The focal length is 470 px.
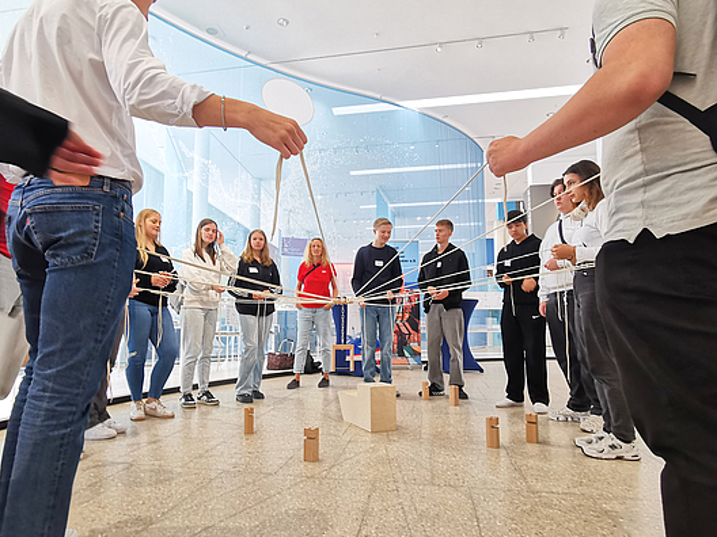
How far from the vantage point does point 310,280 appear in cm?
432

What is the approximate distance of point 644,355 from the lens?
0.63 metres

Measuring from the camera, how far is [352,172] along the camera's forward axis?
675cm

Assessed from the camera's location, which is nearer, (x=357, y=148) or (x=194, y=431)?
(x=194, y=431)

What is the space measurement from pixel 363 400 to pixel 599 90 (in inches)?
82.9

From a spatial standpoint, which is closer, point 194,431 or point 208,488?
point 208,488

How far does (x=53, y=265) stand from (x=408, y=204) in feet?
22.0

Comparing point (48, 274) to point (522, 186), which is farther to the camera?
point (522, 186)

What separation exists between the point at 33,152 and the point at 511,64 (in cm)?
669

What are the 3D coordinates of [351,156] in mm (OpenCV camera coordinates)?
(-115, -1597, 6718)

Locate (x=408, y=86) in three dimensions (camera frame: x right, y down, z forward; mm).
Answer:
(686, -2567, 6668)

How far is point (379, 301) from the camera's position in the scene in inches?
165

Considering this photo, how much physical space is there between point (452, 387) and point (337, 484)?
6.41ft

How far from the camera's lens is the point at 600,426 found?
2437 mm

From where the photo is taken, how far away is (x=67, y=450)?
0.74 m

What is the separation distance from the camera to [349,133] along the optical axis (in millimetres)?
6791

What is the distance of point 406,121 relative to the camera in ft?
23.8

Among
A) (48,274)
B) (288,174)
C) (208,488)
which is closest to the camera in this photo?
(48,274)

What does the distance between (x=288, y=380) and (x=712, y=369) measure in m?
4.70

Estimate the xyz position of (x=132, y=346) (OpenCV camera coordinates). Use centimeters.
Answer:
(-136, 47, 275)

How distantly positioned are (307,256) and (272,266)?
0.64 metres

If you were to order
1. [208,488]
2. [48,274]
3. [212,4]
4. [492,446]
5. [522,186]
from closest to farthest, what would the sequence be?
[48,274] < [208,488] < [492,446] < [212,4] < [522,186]

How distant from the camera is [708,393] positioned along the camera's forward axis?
22.8 inches
